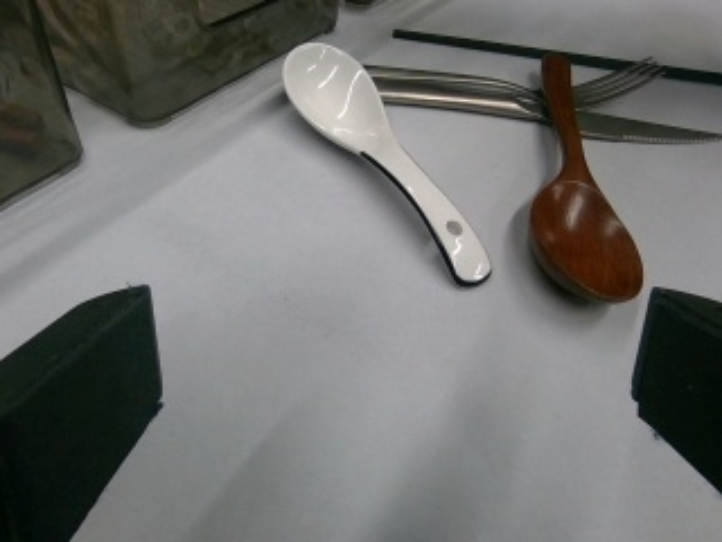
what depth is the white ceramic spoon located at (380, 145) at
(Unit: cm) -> about 20.0cm
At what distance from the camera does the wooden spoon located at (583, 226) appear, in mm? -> about 180mm
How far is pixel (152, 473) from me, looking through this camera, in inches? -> about 4.7in
